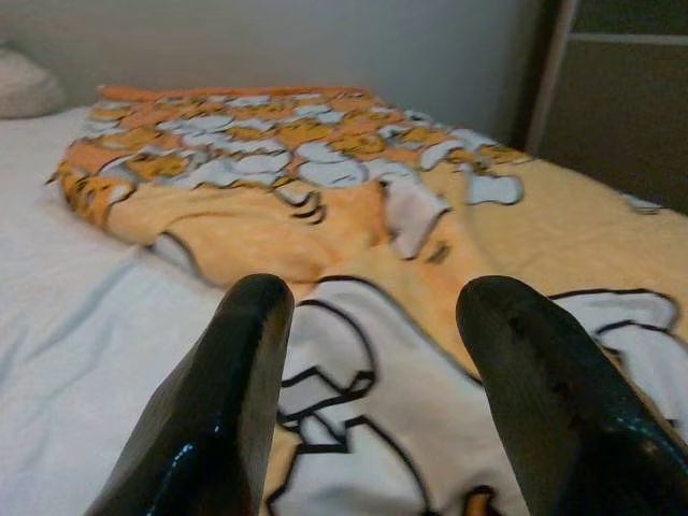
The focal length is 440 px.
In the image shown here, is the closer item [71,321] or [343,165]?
[71,321]

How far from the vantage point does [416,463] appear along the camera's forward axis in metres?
0.27

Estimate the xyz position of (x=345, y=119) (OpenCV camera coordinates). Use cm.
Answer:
(0.6, -31.9, 103.2)

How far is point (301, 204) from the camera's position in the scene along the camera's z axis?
52.3 centimetres

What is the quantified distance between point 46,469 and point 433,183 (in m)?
0.54

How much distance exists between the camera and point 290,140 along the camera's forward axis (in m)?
0.87

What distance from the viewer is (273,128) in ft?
3.12

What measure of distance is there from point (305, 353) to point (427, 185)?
1.306 ft

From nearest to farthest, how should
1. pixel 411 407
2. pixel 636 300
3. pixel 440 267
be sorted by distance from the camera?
pixel 411 407
pixel 440 267
pixel 636 300

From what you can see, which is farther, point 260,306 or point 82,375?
point 82,375

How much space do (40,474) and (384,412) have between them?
211 millimetres

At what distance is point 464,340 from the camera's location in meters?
0.11

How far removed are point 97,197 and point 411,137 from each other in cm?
59.2

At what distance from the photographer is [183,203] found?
1.650 ft

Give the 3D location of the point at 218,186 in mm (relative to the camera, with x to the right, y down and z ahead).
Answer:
(-177, -98, 625)

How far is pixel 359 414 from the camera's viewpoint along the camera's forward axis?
11.18 inches

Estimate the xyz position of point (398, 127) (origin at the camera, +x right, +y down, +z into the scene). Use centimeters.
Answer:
(12.1, -28.0, 96.0)

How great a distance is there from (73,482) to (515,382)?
290 millimetres

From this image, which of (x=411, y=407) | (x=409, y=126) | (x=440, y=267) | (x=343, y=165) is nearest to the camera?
(x=411, y=407)

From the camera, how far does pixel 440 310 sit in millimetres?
319

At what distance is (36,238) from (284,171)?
0.34 meters

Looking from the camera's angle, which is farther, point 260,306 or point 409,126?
point 409,126

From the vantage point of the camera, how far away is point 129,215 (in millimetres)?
487
